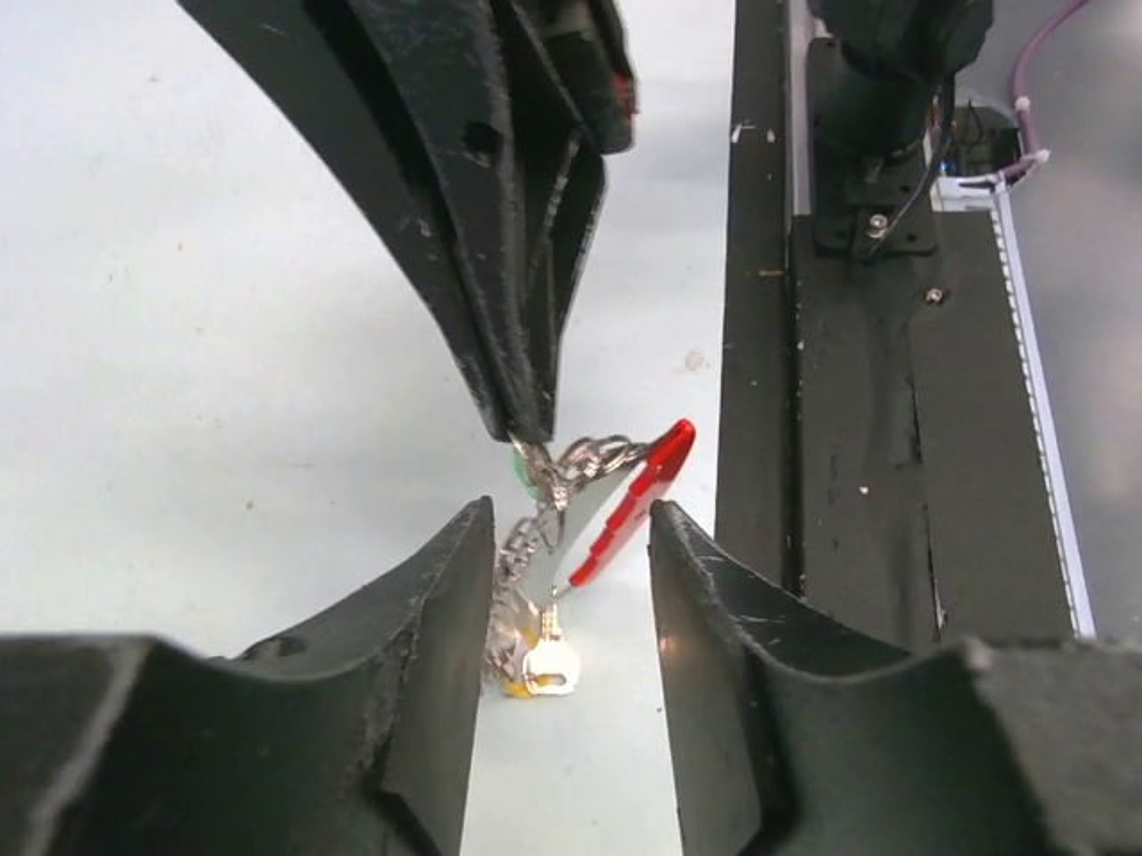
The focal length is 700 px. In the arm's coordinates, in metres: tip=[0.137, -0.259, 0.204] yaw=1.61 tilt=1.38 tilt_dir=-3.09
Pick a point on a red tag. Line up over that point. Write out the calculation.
Red tag: pixel (671, 446)
Going straight down, the gripper lands at: (610, 674)
Offset right in the picture: about 0.026 m
Offset up in the picture: about 0.042 m
Picture right, in the arm's axes = (cos(yaw), sin(yaw)) = (cos(1.61), sin(1.61)) = (-0.039, 0.999)
Picture up, in the arm's axes = (-sin(yaw), cos(yaw)) = (-0.999, -0.039)
Move = offset right * picture right + offset up * picture up = 0.026 * (-0.039, 0.999) + 0.042 * (-0.999, -0.039) = (-0.043, 0.024) m
Target = tip + move = (0.137, -0.259) + (-0.043, 0.024) = (0.094, -0.235) m
Length of the move = sqrt((-0.043)^2 + 0.024^2) = 0.049 m
Lined up to begin with (within 0.02 m)? 0.049 >= 0.02, so no
